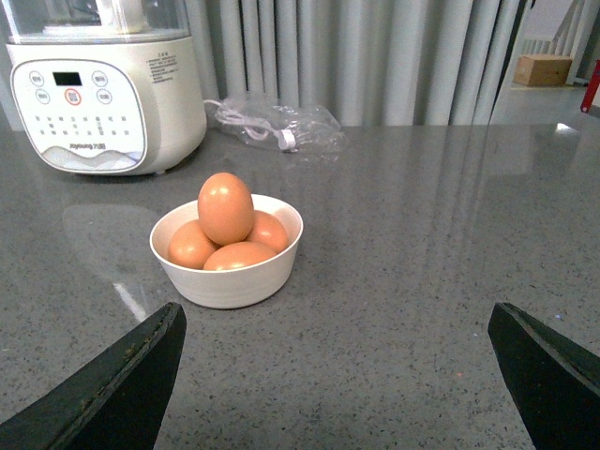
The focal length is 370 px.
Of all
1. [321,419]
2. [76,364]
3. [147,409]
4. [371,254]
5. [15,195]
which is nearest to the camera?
[147,409]

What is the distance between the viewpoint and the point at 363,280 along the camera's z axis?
30.5 cm

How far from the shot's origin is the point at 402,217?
15.66 inches

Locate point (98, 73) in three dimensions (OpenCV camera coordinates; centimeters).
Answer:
(-21.6, -16.7, 39.5)

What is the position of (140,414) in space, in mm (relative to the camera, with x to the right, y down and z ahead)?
(-35, 40, 80)

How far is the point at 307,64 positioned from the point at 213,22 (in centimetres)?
17.1

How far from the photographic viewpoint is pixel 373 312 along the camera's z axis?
0.896 feet

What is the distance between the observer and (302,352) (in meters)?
0.243

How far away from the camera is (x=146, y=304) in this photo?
11.15 inches

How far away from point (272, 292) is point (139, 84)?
0.954 feet

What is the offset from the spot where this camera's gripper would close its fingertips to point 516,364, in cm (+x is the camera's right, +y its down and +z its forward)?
(4.4, 1.0, -1.1)

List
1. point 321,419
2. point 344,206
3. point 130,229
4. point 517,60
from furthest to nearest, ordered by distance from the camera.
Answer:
point 517,60, point 344,206, point 130,229, point 321,419

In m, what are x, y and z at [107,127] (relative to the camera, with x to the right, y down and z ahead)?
(-0.223, -0.117, 0.428)

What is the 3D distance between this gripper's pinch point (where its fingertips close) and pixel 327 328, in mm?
167

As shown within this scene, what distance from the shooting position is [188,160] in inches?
21.82

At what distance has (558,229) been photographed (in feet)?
1.220

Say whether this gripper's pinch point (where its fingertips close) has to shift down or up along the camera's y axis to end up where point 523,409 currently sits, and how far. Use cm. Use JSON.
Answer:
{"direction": "down", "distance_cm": 2.0}

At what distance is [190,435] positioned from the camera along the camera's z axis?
7.73 inches

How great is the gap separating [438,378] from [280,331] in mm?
104

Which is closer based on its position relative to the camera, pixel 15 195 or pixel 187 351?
pixel 187 351

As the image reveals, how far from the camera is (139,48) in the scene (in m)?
0.404

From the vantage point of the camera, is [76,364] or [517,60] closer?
[76,364]

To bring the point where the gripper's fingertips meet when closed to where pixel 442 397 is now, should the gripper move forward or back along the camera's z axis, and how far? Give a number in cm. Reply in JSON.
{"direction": "forward", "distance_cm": 11.2}

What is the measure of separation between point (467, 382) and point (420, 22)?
0.599 metres

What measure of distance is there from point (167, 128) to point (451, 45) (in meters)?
0.502

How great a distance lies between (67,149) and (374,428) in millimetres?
452

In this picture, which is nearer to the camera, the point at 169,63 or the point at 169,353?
the point at 169,353
